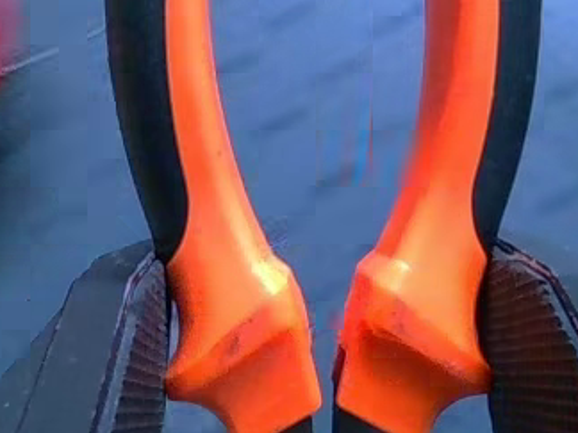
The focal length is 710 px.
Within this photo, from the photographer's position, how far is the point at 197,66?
3.31 inches

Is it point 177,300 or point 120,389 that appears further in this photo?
point 177,300

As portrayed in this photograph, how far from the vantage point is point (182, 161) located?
0.086m

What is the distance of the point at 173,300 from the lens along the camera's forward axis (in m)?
0.091

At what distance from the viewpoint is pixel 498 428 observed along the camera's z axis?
0.089 metres

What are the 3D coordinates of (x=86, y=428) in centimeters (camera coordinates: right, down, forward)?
(-1.8, 1.9, 6.2)

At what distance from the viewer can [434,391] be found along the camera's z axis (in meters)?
0.088

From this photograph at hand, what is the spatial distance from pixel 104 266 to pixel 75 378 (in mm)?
21

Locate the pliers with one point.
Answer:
[207, 56]

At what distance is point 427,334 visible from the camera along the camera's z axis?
0.280ft

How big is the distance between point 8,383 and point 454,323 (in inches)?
2.02

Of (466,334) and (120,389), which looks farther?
(466,334)

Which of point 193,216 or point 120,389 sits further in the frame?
point 193,216

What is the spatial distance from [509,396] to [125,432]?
45 millimetres

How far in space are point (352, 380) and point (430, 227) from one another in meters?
0.021

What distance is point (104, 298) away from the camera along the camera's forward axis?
0.078 metres

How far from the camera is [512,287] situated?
0.274 feet

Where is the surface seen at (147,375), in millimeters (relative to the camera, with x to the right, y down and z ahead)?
(-16, 18, 78)
